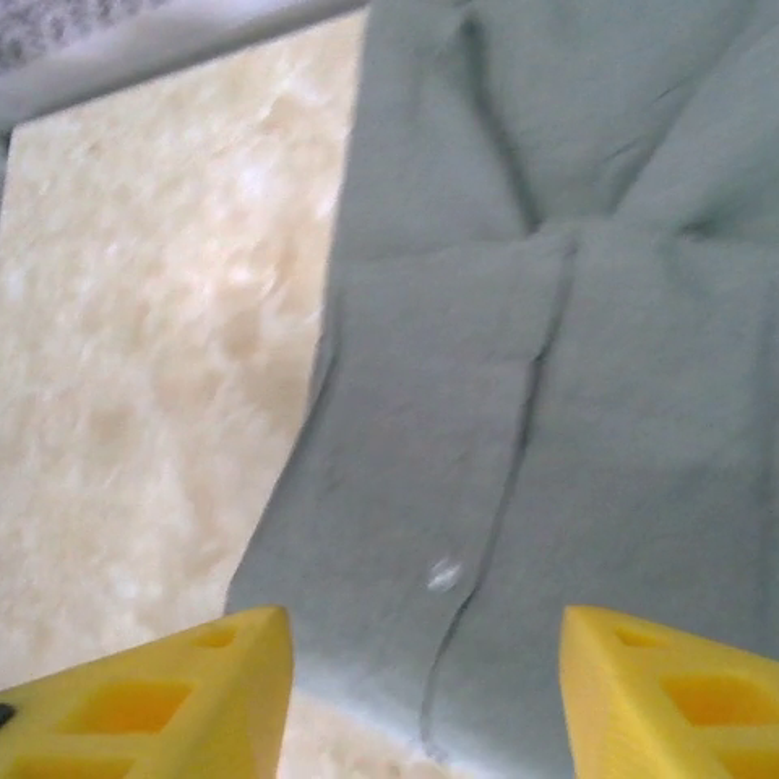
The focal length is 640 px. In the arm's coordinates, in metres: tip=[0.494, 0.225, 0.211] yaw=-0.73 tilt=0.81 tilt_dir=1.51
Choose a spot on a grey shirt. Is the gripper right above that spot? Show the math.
Grey shirt: pixel (625, 215)
Going straight down, the gripper lands at: (657, 555)
Error right in the image ≈ -0.008 m
Error up in the image ≈ 0.129 m
Image right, in the arm's axes = (cos(yaw), sin(yaw)) = (cos(-0.73), sin(-0.73)) = (0.745, -0.667)
Image up, in the arm's axes = (-sin(yaw), cos(yaw)) = (0.667, 0.745)
Move = error right · image right + error up · image up = -0.008 · (0.745, -0.667) + 0.129 · (0.667, 0.745) = (0.080, 0.101) m
New position = tip + move = (0.494, 0.225) + (0.080, 0.101) = (0.574, 0.326) m
Length of the move = √(0.080² + 0.101²) = 0.129 m
Lined up (within 0.02 m)? 0.129 ≥ 0.02, so no
